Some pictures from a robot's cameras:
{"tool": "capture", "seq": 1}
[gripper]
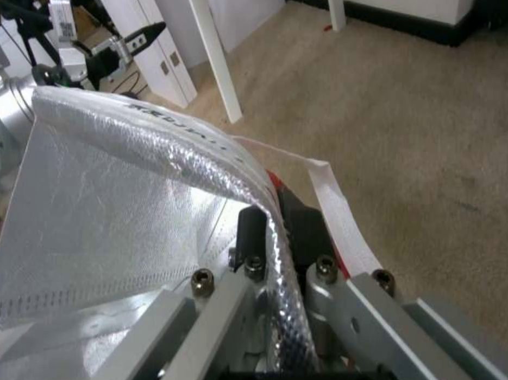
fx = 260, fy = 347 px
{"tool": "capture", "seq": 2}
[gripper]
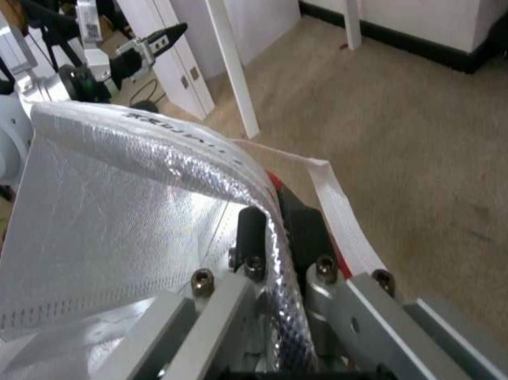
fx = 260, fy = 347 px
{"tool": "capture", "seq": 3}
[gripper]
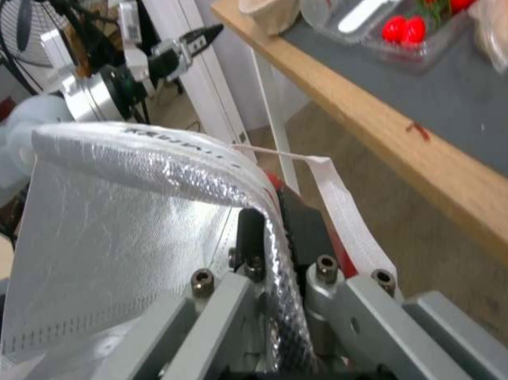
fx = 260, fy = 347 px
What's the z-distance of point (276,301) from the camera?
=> 9.3 centimeters.
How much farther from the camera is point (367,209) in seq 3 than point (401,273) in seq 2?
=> 47.2 centimeters.
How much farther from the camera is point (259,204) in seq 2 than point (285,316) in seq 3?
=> 2.7 centimeters.
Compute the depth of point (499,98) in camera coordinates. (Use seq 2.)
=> 72.7 centimeters.
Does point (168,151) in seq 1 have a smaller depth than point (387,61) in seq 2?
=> Yes.
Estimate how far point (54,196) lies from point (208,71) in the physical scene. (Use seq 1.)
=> 129.8 centimeters.
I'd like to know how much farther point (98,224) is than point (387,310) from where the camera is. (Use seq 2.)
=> 10.7 centimeters.
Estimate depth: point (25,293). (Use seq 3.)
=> 15.9 centimeters.
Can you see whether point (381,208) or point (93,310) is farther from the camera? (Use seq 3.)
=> Point (381,208).
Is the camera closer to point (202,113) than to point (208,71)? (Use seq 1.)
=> Yes.
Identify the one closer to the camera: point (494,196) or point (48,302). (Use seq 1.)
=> Point (48,302).
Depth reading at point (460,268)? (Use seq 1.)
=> 49.5 centimeters.
